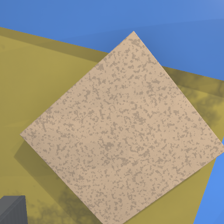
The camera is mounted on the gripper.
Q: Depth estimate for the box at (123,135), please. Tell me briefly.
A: 205mm from the camera.
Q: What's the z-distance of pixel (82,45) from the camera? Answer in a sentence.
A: I'd say 225mm.
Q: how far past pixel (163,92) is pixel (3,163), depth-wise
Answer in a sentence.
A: Depth difference is 61mm.
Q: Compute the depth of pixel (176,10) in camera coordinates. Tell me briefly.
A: Maybe 209mm.
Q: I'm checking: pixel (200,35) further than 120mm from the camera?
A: yes
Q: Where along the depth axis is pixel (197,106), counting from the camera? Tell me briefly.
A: Estimated at 218mm.
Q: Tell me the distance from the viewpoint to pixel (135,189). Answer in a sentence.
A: I'd estimate 211mm.
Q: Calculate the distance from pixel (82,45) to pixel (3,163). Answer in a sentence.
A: I'd say 177mm.
